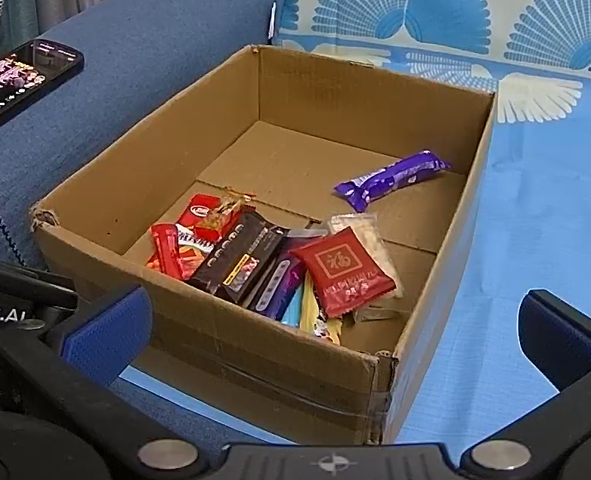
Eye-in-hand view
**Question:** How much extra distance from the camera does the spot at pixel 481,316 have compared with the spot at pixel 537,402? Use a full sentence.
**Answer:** From the viewpoint, the spot at pixel 481,316 is farther than the spot at pixel 537,402 by approximately 0.071 m.

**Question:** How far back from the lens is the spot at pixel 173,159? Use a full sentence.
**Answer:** The photo places the spot at pixel 173,159 at a depth of 0.536 m.

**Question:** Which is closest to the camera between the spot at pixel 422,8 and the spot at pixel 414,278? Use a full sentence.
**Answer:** Checking the spot at pixel 422,8 against the spot at pixel 414,278, the one with less depth is the spot at pixel 414,278.

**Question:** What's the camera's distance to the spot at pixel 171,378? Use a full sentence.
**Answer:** From the lens, the spot at pixel 171,378 is about 0.417 m away.

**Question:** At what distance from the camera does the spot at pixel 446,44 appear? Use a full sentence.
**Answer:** In camera coordinates, the spot at pixel 446,44 has a depth of 0.789 m.

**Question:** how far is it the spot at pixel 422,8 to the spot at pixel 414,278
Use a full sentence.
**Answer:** The segment joining the spot at pixel 422,8 and the spot at pixel 414,278 has a length of 0.486 m.

